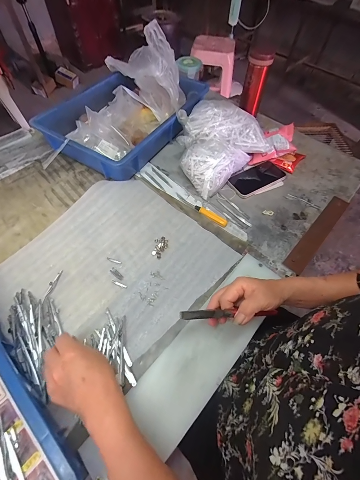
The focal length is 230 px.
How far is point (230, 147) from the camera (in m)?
0.526
